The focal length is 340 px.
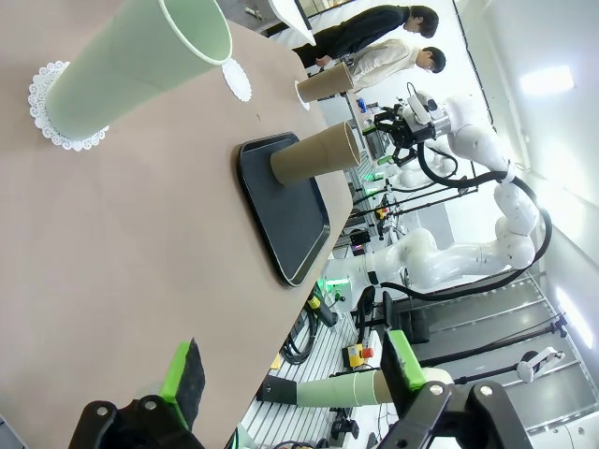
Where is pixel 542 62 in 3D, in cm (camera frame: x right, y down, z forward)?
(258.9, -177.1, 253.6)

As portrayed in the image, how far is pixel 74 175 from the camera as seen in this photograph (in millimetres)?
249

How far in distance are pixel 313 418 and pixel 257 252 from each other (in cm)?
55.4

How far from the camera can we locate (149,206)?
0.333 m

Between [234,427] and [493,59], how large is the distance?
14.948ft

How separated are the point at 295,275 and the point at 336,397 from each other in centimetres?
32.5

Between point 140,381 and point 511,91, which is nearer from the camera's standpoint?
point 140,381

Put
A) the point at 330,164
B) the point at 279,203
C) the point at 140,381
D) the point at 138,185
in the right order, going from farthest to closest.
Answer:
the point at 279,203
the point at 330,164
the point at 138,185
the point at 140,381

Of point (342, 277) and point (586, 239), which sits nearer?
point (342, 277)

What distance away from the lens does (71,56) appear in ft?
0.856

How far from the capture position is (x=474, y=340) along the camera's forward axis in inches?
125.98

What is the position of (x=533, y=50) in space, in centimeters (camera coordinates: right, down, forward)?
(254.9, -193.4, 258.3)

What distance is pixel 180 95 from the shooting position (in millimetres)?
444

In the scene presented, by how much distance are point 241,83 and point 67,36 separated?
452 millimetres

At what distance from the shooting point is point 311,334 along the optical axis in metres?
0.945

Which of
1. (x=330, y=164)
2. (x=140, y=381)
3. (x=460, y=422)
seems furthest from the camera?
(x=330, y=164)

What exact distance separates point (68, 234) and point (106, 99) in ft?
0.361

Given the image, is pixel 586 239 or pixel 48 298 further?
pixel 586 239

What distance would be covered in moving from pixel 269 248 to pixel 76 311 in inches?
14.42

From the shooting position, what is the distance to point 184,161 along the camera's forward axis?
41.6 cm

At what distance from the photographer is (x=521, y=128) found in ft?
11.211

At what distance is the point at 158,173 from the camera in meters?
0.362

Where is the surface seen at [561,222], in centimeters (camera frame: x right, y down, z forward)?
(318.1, -11.9, 316.5)
